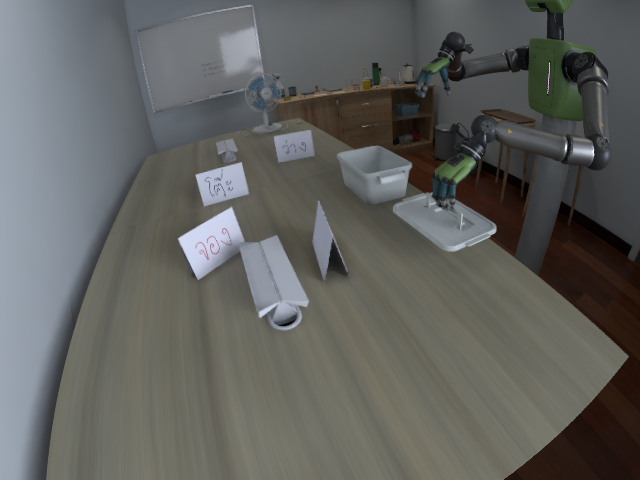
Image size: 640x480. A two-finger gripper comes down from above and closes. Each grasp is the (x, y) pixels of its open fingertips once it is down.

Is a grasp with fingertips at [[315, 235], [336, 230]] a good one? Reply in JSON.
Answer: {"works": true}

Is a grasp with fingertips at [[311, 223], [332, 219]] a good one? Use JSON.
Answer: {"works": true}

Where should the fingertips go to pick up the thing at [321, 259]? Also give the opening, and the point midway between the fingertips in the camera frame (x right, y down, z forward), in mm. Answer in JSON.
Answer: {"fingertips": [[311, 227], [334, 223]], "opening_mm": 57, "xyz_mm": [8, -36, 799]}

